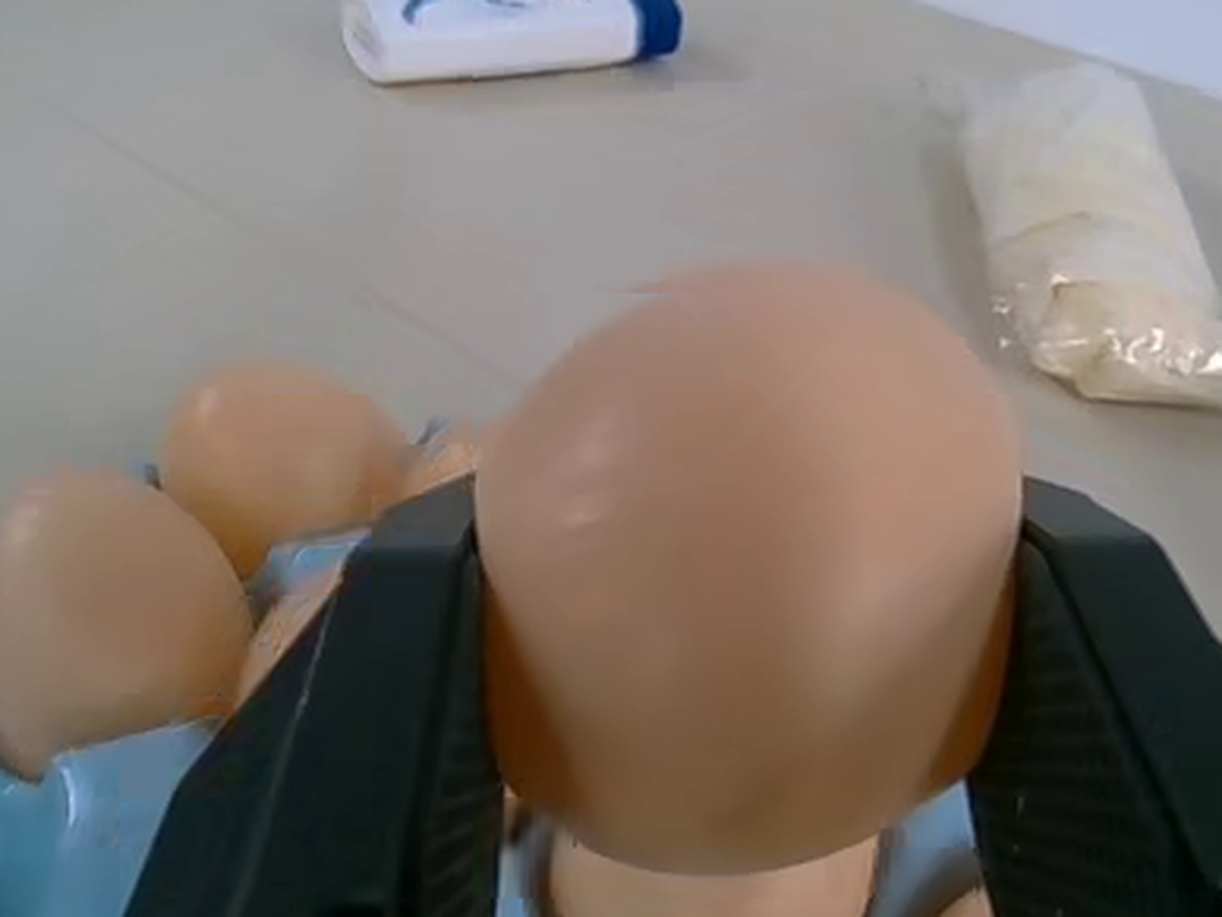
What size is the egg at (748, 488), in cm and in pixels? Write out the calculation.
True size ≈ 3.9 cm
Endpoints: (748, 266), (748, 871)
Size in the image = 871 − 266 = 605 px
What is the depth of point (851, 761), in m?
0.075
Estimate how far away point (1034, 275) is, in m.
0.360
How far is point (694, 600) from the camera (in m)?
0.072
